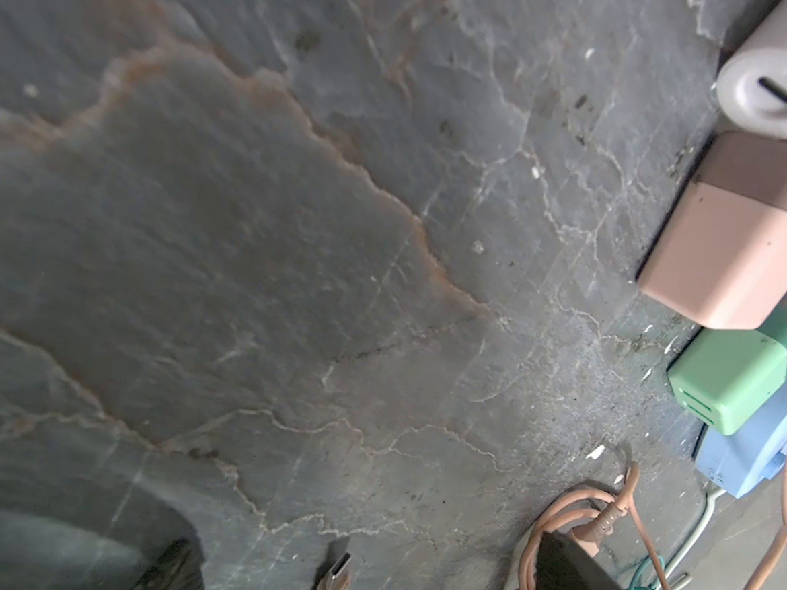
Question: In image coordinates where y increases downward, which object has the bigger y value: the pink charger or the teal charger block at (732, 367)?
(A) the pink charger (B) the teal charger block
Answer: B

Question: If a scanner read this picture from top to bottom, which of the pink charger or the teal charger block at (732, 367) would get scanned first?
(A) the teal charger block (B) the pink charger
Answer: B

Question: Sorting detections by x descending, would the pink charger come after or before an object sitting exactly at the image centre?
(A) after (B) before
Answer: B

